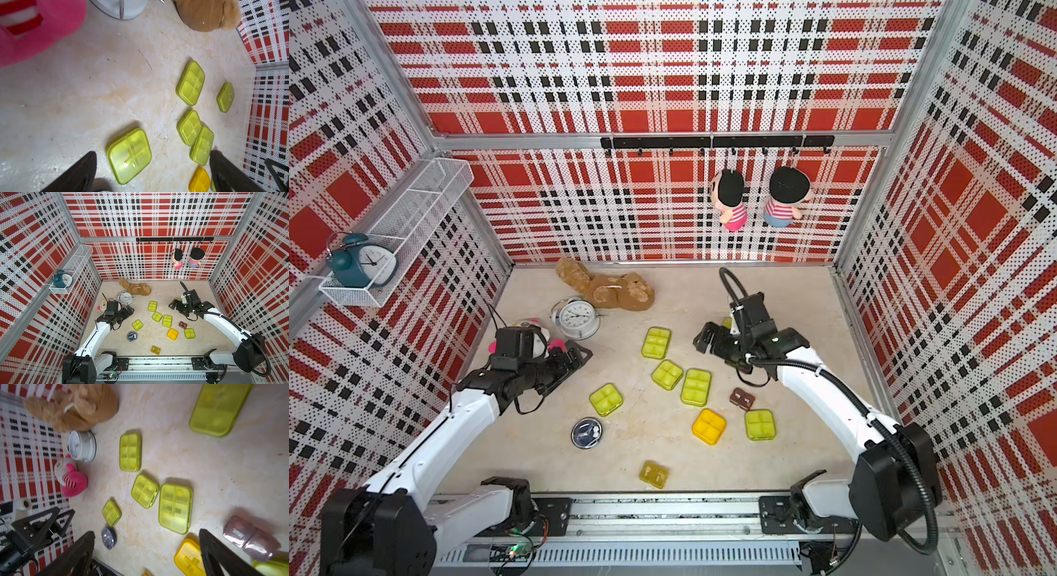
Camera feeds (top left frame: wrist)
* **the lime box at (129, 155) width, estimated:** 7 cm
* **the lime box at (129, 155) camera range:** 19 cm
